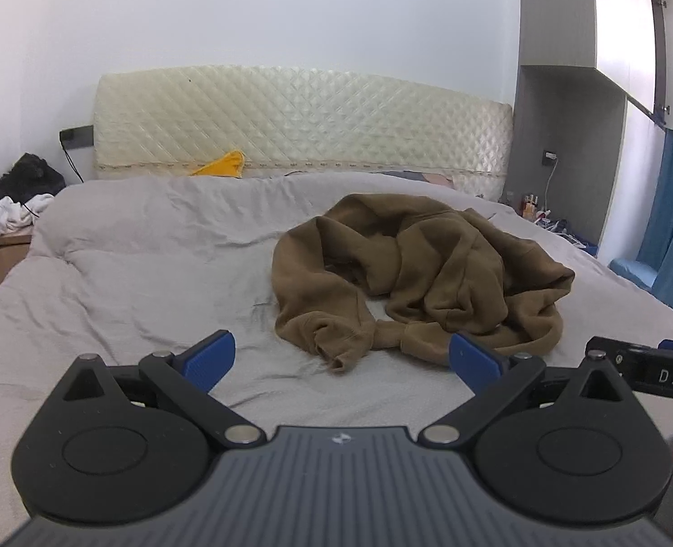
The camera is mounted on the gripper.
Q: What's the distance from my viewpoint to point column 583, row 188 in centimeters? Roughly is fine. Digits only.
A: 154
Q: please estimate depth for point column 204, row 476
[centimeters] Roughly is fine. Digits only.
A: 5
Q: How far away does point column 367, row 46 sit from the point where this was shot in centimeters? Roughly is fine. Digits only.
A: 124
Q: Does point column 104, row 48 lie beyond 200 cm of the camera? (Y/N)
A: N
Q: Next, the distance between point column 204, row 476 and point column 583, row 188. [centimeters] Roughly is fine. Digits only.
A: 216
